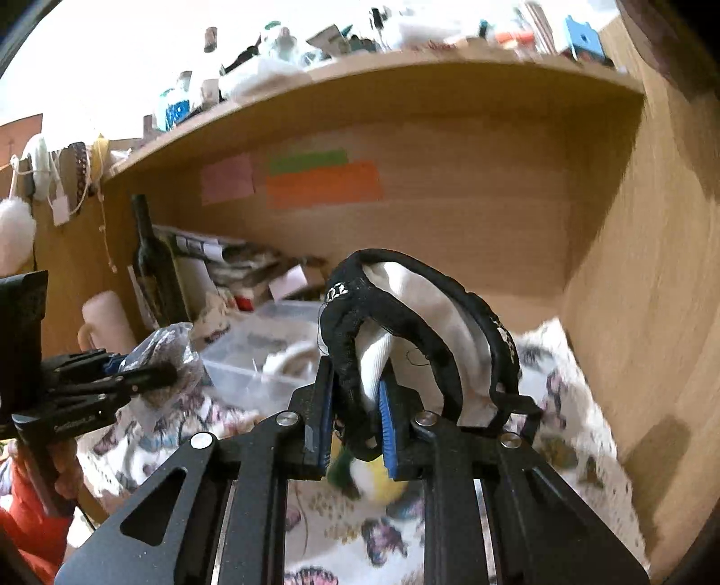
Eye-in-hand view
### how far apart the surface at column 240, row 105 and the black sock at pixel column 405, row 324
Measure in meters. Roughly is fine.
0.26 m

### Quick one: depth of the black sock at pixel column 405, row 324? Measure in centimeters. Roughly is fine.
10 cm

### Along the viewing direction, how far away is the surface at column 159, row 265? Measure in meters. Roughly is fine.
0.36 m

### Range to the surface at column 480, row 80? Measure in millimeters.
181 mm

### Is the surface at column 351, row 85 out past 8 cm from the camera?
yes

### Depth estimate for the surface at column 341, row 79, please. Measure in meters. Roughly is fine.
0.18 m

